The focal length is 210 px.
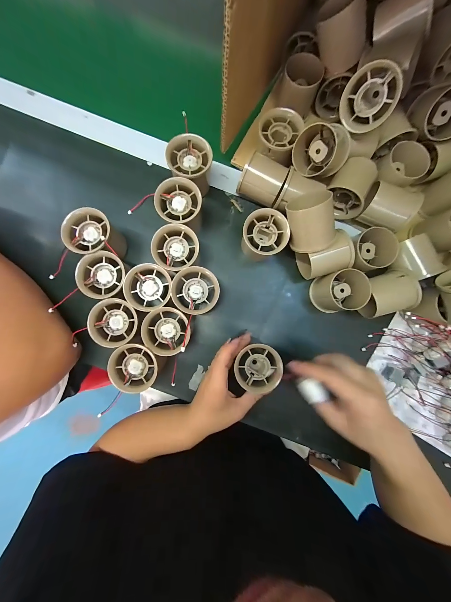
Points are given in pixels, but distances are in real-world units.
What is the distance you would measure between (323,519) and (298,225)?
1.186 feet

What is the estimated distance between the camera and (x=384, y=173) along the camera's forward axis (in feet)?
0.889

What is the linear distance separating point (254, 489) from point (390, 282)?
0.347 meters

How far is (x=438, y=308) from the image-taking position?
25.0 centimetres

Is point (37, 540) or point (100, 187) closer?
point (37, 540)

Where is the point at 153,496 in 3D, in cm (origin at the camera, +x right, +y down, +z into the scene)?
(-10.2, 27.7, 29.3)

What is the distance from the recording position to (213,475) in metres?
0.320

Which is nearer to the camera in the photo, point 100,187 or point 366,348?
point 366,348

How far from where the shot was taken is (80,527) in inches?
9.48

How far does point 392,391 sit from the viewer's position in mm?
289

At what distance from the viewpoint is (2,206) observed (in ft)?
1.404

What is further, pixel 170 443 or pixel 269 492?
pixel 269 492

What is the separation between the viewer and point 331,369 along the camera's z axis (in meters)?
0.192

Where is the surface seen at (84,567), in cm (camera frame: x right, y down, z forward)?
(-15.7, 29.6, 23.0)

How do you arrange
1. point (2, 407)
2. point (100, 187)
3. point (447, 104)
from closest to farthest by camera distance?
1. point (2, 407)
2. point (447, 104)
3. point (100, 187)

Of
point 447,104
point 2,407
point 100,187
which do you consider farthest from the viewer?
point 100,187

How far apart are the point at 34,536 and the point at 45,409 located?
32.9cm

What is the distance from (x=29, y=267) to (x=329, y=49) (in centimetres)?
48.6

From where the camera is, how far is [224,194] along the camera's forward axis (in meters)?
0.299

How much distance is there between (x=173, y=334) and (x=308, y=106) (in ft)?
1.190

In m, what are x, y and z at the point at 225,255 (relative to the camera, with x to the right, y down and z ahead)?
(0.000, -0.069, 0.313)

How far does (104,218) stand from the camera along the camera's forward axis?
0.808 ft

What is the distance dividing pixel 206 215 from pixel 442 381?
391 mm
